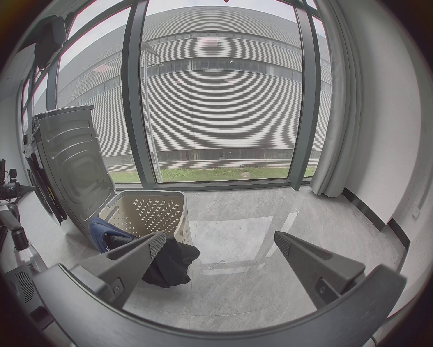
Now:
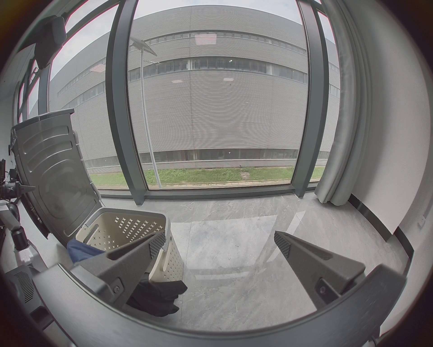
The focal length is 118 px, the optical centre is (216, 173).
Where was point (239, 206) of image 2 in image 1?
[240, 196]
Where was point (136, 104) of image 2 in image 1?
[149, 105]
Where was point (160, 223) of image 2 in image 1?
[177, 202]
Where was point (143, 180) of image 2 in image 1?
[153, 174]
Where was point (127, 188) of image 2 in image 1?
[138, 181]
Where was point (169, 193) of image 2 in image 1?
[177, 185]
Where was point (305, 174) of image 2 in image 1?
[300, 170]
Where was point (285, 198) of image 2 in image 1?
[282, 190]
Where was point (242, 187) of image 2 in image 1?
[243, 180]
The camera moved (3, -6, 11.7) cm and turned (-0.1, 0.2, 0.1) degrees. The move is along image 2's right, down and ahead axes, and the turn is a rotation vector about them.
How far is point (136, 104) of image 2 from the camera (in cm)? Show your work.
In image 1: (149, 105)
Lens distortion: too large to triangulate
Depth ≈ 68.9 cm
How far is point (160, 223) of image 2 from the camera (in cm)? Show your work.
In image 1: (177, 202)
Lens distortion: too large to triangulate
Depth ≈ 40.5 cm
